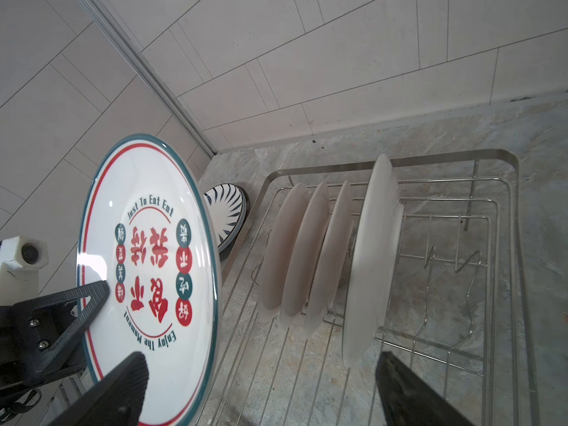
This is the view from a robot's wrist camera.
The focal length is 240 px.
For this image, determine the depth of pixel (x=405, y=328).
About 12 inches

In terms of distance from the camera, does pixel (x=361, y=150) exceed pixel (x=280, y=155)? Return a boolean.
False

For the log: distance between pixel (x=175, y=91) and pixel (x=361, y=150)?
About 22 inches

